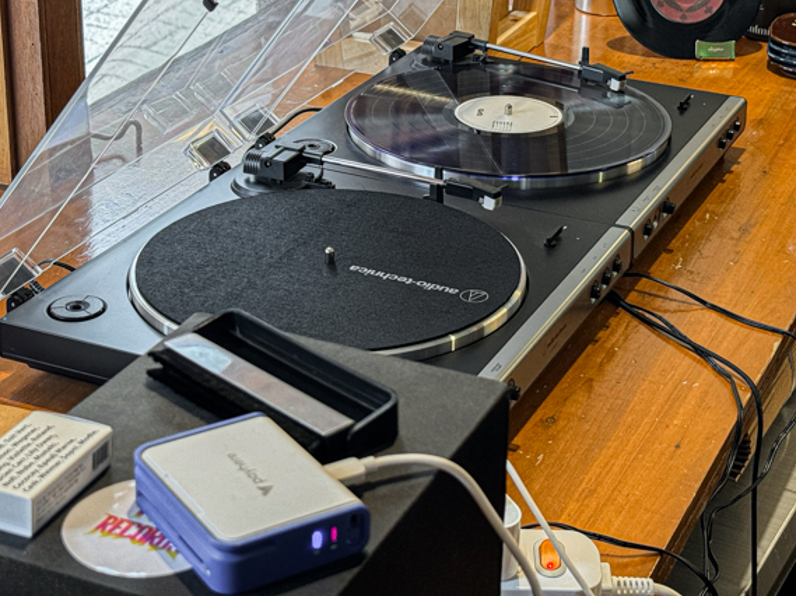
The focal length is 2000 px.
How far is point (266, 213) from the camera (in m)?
1.608
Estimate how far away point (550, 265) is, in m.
1.584
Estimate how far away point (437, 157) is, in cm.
174.6
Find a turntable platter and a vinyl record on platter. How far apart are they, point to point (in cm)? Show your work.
Turntable platter: at (342, 298), depth ≈ 148.6 cm
Vinyl record on platter: at (507, 125), depth ≈ 182.1 cm
Offset in the image plane ≈ 18.6 cm
Depth offset = 182.1 - 148.6 = 33.5 cm
Total distance = √(offset in the image plane² + depth offset²) = √(18.6² + 33.5²) = 38.3 cm
